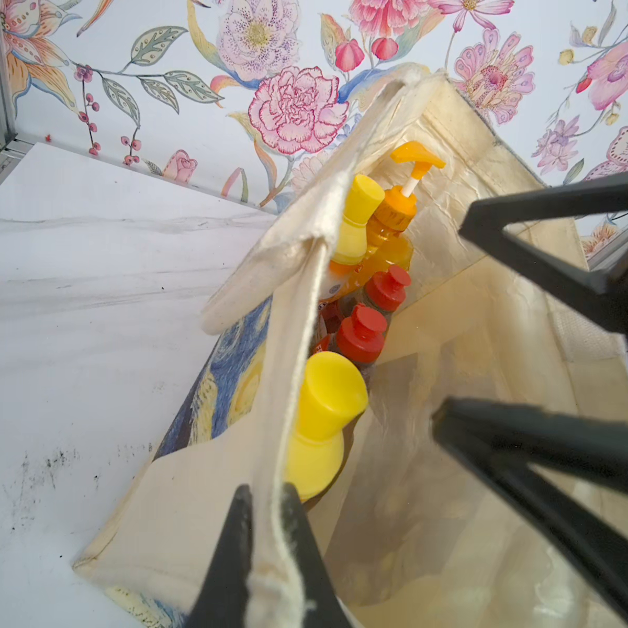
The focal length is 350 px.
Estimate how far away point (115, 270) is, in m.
0.446
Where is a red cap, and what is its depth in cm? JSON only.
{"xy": [362, 330], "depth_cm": 22.1}
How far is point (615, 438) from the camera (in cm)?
6.2
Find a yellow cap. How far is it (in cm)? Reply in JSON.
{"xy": [365, 194], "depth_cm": 25.9}
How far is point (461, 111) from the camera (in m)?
0.264
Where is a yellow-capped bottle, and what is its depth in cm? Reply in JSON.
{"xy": [334, 391], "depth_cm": 12.8}
